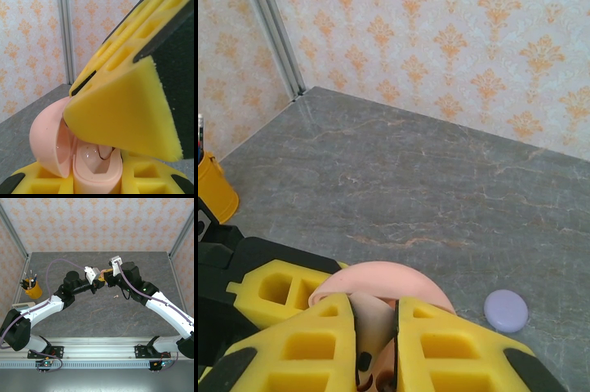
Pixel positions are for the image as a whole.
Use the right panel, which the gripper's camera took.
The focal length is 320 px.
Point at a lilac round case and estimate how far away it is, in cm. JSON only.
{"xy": [506, 310], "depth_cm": 37.0}
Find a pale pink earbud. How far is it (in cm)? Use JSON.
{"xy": [378, 320], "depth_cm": 9.0}
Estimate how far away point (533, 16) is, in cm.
43.0
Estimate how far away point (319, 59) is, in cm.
74.3
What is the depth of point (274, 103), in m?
0.824
